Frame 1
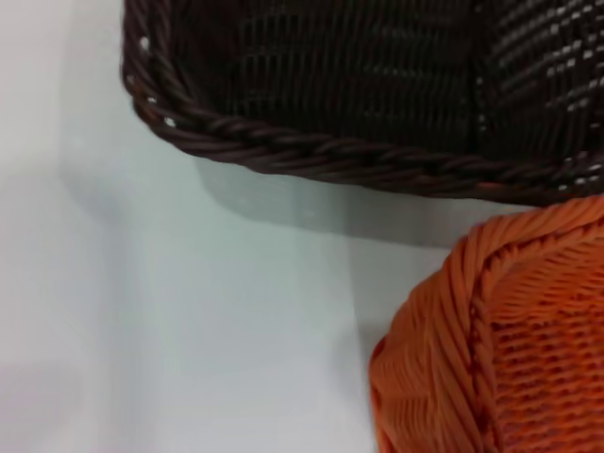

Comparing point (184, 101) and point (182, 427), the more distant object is point (182, 427).
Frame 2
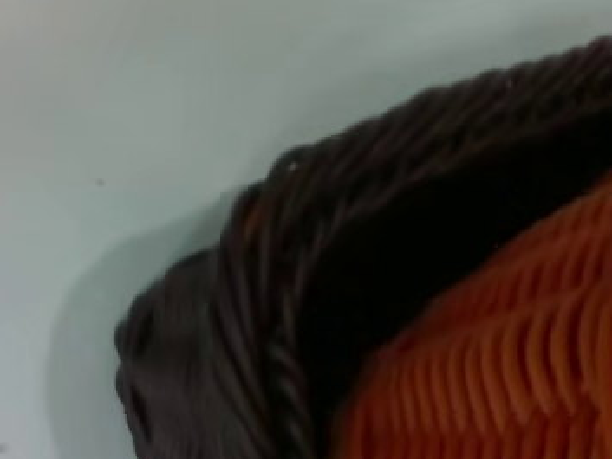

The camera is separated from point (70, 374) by 10.5 inches.
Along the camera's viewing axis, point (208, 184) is 11.4 inches out.
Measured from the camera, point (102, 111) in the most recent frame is 10.6 inches away.
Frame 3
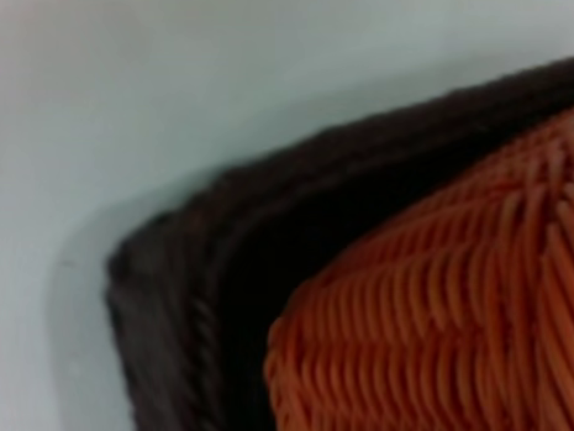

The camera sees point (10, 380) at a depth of 10.8 inches.
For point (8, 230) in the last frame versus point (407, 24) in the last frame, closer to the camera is point (8, 230) in the last frame.
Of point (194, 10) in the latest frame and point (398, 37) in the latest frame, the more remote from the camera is point (398, 37) in the latest frame.
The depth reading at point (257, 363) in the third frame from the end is 10.8 inches.
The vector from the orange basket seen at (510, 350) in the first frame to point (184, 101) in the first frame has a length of 8.5 inches.
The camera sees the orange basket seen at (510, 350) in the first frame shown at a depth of 11.9 inches.
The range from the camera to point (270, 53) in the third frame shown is 12.6 inches.
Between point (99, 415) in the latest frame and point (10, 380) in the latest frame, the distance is 1.6 inches.
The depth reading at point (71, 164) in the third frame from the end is 10.6 inches.
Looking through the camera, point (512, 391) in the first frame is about 11.6 inches away.
